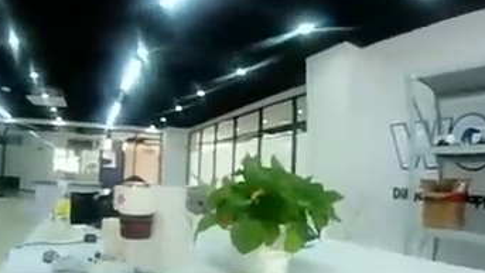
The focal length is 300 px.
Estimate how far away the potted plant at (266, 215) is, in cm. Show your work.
Actual span ≈ 26.9 cm
Opposite edges: (222, 180), (304, 246)
Apparent span = √((304 − 222)² + (246 − 180)²) = 105 px
Distance = focal length × actual span ÷ apparent span = 300 × 26.9 ÷ 105 = 76.9 cm
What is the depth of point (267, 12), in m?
2.891
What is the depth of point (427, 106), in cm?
212.7
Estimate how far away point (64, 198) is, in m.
0.940
